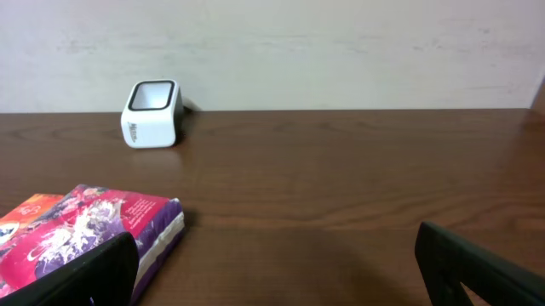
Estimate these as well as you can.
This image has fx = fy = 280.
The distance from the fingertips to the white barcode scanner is 0.441 m.
